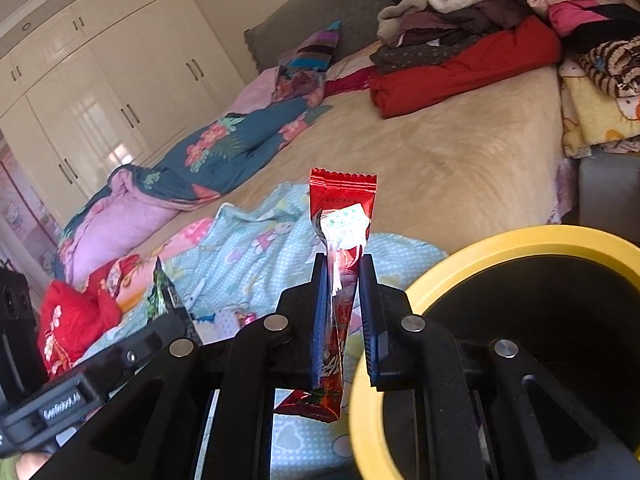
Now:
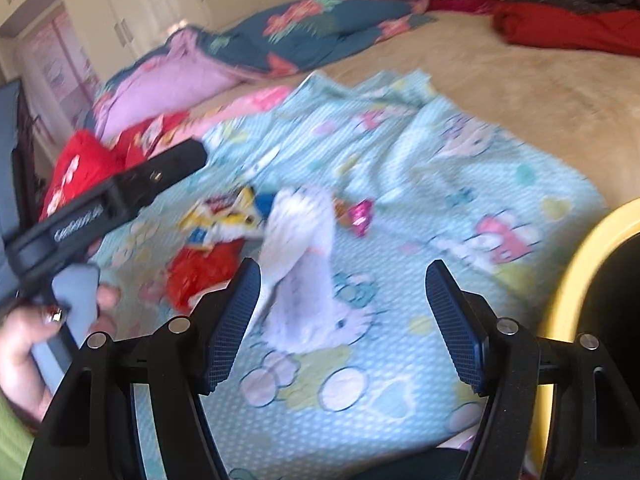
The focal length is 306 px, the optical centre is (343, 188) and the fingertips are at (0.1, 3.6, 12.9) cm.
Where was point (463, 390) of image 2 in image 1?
[334, 426]
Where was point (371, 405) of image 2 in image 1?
[276, 442]
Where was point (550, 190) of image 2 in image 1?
[381, 270]
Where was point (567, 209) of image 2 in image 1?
[398, 281]
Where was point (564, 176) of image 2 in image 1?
[396, 253]
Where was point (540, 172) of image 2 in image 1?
[375, 257]
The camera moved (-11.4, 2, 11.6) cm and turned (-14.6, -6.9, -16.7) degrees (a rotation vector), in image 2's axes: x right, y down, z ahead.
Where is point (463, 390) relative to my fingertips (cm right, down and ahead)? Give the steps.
Same point in image 1: (334, 426)
Lens distortion: too large to triangulate
Depth by eye ≈ 16.0 cm
Right of the camera ≈ 8.1 cm
Down from the camera ≈ 13.5 cm
From the fingertips = (right, down, depth) − fingertips = (8.1, 13.5, 16.0) − (0.1, 3.6, 12.9) = (8.0, 9.9, 3.1) cm
Would the fingertips close on that exact spot? no
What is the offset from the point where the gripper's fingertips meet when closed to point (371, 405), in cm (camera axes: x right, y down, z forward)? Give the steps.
Same point in image 1: (276, 442)
Lens distortion: too large to triangulate
Depth by eye ≈ 16.1 cm
Right of the camera ≈ 1.8 cm
Down from the camera ≈ 14.1 cm
From the fingertips = (right, down, depth) − fingertips = (1.8, 14.1, 16.1) − (0.1, 3.6, 12.9) = (1.7, 10.5, 3.2) cm
Would the fingertips close on that exact spot? no
